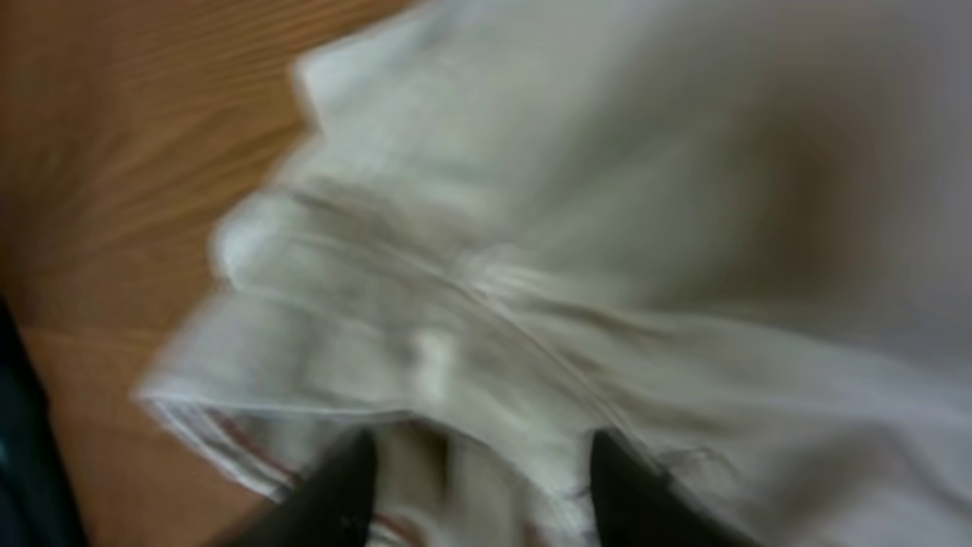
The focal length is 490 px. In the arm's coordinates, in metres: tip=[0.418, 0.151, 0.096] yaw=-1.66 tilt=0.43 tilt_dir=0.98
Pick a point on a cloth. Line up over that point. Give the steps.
Cloth: pixel (497, 278)
Going straight down, the gripper lands at: (580, 311)
Error right in the picture ≈ -0.034 m
Error up in the picture ≈ 0.009 m
Picture right, in the arm's axes = (cos(yaw), sin(yaw)) = (cos(-1.66), sin(-1.66)) = (-0.089, -0.996)
Picture up, in the arm's axes = (-sin(yaw), cos(yaw)) = (0.996, -0.089)
Move = error right · picture right + error up · picture up = -0.034 · (-0.089, -0.996) + 0.009 · (0.996, -0.089) = (0.012, 0.033) m
New position = tip + move = (0.418, 0.151) + (0.012, 0.033) = (0.430, 0.184) m
Distance to move = √(0.012² + 0.033²) = 0.035 m
Lined up before moving (within 0.02 m)? 0.035 ≥ 0.02, so no
